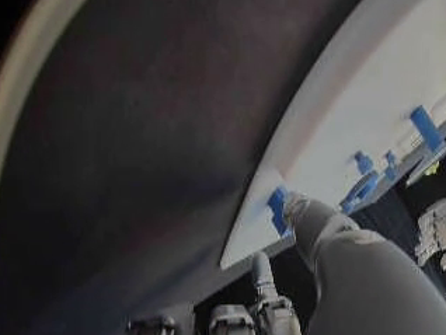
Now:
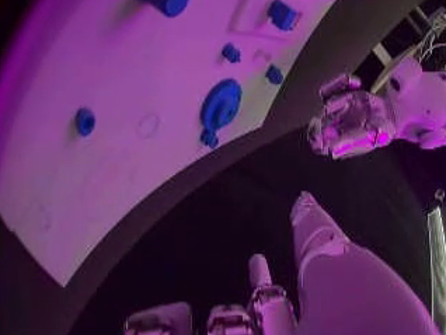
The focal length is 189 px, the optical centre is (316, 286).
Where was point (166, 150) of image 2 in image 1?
[328, 203]
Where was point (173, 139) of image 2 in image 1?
[336, 197]
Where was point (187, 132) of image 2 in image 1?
[341, 196]
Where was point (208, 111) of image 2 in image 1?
[361, 188]
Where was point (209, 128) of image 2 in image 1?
[353, 199]
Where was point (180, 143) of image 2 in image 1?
[334, 202]
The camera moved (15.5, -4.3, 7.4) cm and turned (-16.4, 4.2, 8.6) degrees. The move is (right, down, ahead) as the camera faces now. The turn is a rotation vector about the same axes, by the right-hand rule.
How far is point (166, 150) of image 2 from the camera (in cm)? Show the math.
In image 1: (328, 203)
Lens distortion: too large to triangulate
Depth ≈ 15.6 cm
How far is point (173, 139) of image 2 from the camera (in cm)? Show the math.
In image 1: (336, 197)
Lens distortion: too large to triangulate
Depth ≈ 15.4 cm
